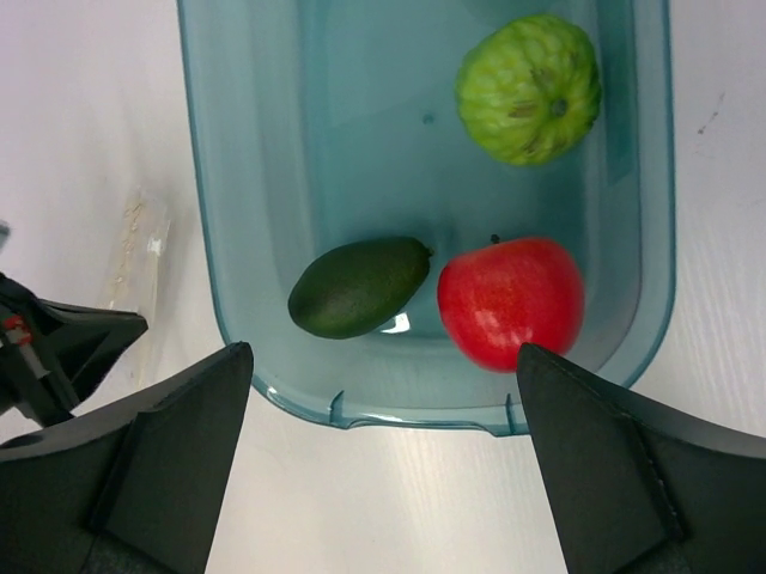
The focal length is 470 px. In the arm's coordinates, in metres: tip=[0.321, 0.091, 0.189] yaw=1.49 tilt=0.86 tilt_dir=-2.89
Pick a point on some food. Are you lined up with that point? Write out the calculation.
Food: at (357, 287)
Going straight down, the gripper lands at: (458, 314)
Offset right in the picture ≈ -0.066 m
Offset up in the picture ≈ 0.013 m
Picture right, in the arm's axes = (cos(yaw), sin(yaw)) = (cos(1.49), sin(1.49)) = (0.081, 0.997)
Picture up, in the arm's axes = (-sin(yaw), cos(yaw)) = (-0.997, 0.081)
Move = offset right × picture right + offset up × picture up = -0.066 × (0.081, 0.997) + 0.013 × (-0.997, 0.081) = (-0.018, -0.065) m
Goal = tip + move = (0.321, 0.091) + (-0.018, -0.065) = (0.303, 0.026) m
Distance to move = √((-0.018)² + (-0.065)²) = 0.067 m
Lined up (within 0.02 m)? 0.067 ≥ 0.02, so no
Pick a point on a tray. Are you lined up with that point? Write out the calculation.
Tray: at (205, 181)
Going straight down, the gripper lands at: (458, 314)
Offset right in the picture ≈ -0.151 m
Offset up in the picture ≈ 0.078 m
Picture right, in the arm's axes = (cos(yaw), sin(yaw)) = (cos(1.49), sin(1.49)) = (0.081, 0.997)
Picture up, in the arm's axes = (-sin(yaw), cos(yaw)) = (-0.997, 0.081)
Move = offset right × picture right + offset up × picture up = -0.151 × (0.081, 0.997) + 0.078 × (-0.997, 0.081) = (-0.090, -0.144) m
Goal = tip + move = (0.321, 0.091) + (-0.090, -0.144) = (0.231, -0.053) m
Distance to move = √((-0.090)² + (-0.144)²) = 0.170 m
Lined up (within 0.02 m)? 0.170 ≥ 0.02, so no
